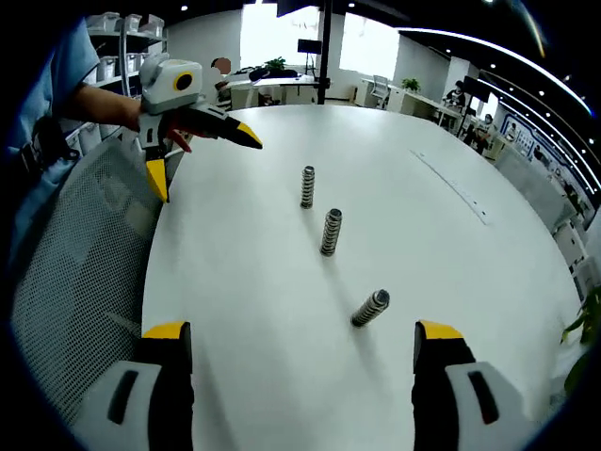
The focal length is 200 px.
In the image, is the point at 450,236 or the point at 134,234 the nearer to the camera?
the point at 134,234

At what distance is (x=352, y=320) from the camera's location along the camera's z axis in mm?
163

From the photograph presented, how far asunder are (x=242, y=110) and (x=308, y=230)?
64.7 centimetres

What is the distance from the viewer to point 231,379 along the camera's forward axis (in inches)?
4.78

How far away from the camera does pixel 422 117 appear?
296.7 centimetres

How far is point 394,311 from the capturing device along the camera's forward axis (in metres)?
0.170

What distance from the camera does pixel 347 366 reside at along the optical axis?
13.5 centimetres

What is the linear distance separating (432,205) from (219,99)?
3.561 metres

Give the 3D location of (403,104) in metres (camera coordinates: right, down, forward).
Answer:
(1.870, -2.237, 2.800)

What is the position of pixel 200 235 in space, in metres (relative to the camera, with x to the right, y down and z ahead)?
(-0.126, 0.012, 0.227)

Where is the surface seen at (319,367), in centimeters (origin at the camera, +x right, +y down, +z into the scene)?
(1.6, 11.9, 13.5)

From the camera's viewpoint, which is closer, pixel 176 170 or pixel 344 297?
pixel 344 297

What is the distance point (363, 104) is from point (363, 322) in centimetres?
479.7

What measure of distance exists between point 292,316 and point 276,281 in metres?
0.040

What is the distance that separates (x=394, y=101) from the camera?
2.926 meters

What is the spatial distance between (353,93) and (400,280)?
5134 mm

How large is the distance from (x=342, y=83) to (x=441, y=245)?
4967mm

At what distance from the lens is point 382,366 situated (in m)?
0.132

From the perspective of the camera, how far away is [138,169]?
240 mm

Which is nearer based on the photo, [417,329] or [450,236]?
[417,329]

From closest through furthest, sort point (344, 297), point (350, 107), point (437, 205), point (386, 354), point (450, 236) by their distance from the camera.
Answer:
point (386, 354) < point (344, 297) < point (450, 236) < point (437, 205) < point (350, 107)

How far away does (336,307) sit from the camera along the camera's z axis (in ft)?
0.574

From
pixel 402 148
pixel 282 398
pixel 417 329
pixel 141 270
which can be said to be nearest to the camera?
pixel 417 329
